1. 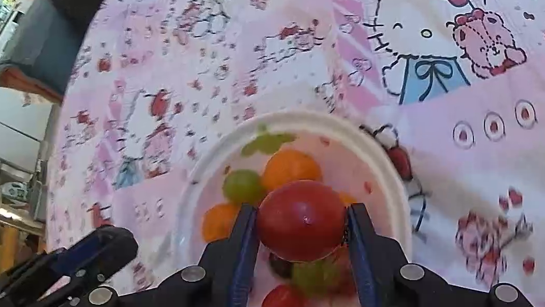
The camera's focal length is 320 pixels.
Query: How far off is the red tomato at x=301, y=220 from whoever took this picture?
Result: Roughly 10 cm
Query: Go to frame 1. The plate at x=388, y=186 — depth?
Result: Roughly 20 cm
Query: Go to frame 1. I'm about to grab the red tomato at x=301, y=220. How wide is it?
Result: Roughly 3 cm
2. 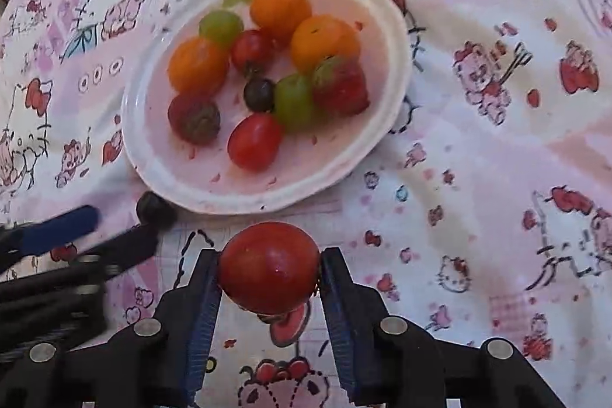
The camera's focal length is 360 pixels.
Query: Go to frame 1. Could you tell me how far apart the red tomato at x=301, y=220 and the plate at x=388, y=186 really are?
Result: Roughly 11 cm
